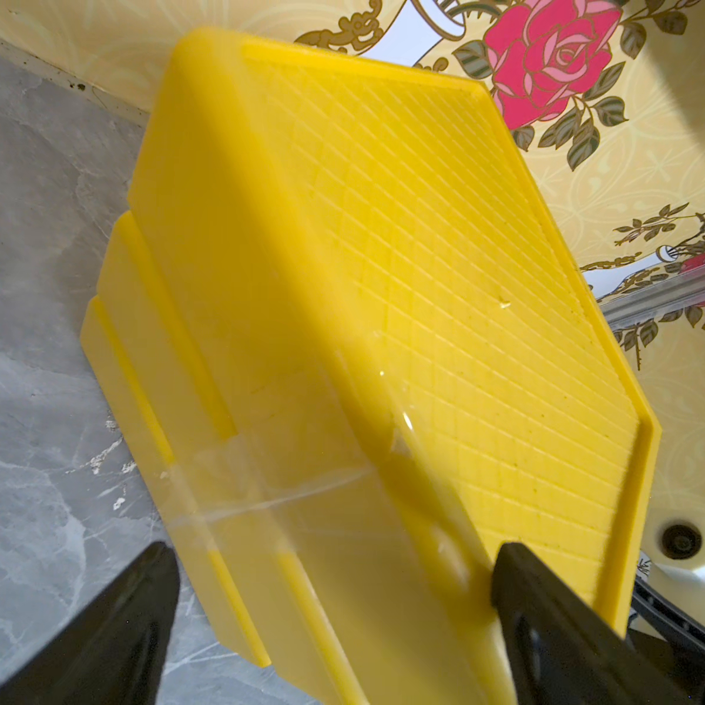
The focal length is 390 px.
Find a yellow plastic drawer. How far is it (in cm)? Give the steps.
Pixel: (374, 395)
Edge pixels: (189, 35), (508, 672)
Size in the image = √((508 − 189)² + (672 − 35)²) = 712 px
Real size ≈ 15.7 cm
Distance from the camera = focal length × real size ÷ size in the image = 390 × 15.7 ÷ 712 = 8.6 cm
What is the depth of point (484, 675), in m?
0.091
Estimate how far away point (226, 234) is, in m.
0.101
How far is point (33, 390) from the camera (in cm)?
23.9
